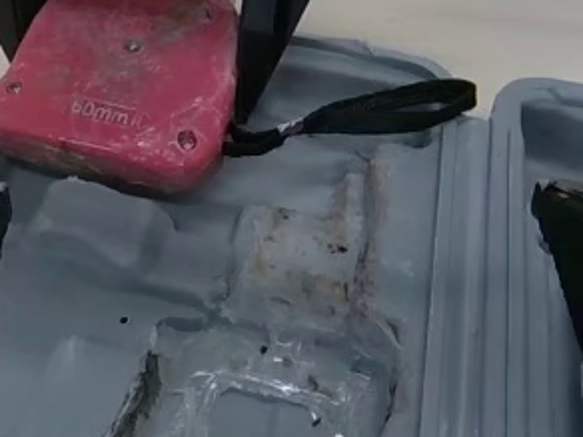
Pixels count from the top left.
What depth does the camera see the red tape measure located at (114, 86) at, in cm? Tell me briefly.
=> It's 18.3 centimetres away.
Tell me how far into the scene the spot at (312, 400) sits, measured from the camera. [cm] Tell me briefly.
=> It's roughly 16.6 centimetres from the lens.
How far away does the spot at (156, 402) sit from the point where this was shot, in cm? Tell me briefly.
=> Around 16.1 centimetres.
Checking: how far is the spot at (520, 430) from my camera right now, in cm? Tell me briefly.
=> The spot at (520, 430) sits about 15.4 centimetres away.
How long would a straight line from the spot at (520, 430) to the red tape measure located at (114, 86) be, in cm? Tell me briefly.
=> Estimated: 11.4 centimetres.
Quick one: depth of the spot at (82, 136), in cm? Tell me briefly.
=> Close to 17.7 centimetres.
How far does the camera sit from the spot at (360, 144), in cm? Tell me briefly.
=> 20.6 centimetres from the camera.
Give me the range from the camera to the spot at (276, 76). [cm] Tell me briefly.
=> About 21.3 centimetres.
